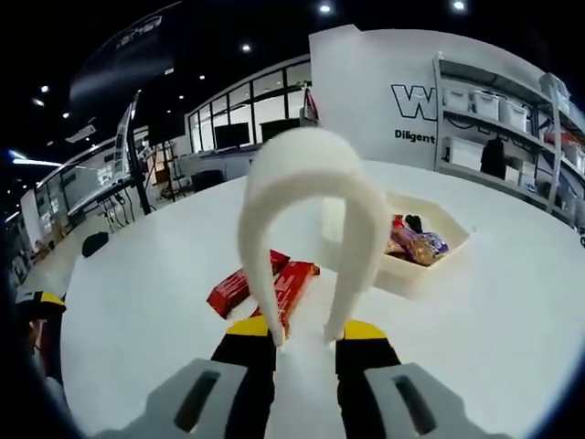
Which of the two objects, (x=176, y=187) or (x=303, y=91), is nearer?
(x=303, y=91)

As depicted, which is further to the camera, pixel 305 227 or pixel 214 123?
pixel 214 123

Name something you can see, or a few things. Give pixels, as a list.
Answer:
- cream hexagonal container [422,265]

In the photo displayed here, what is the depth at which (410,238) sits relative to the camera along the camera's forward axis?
19.8 centimetres

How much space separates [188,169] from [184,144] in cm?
188.4

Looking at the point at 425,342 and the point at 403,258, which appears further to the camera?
the point at 403,258

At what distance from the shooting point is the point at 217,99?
388.5 cm

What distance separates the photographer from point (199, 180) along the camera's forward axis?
2176 mm

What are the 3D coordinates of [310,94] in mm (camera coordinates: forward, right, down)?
(2013, 84, -1734)

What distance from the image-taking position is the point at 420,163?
6.173 feet

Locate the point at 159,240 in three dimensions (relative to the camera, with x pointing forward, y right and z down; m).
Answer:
(0.280, -0.264, 0.019)

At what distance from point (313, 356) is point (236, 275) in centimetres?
10.8

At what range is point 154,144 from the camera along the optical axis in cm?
160.6

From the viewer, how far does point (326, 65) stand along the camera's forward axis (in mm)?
1848

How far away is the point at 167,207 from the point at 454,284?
631mm

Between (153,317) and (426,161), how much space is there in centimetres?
249.1

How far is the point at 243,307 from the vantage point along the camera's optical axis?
168 millimetres

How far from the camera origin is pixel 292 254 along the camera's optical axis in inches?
9.42
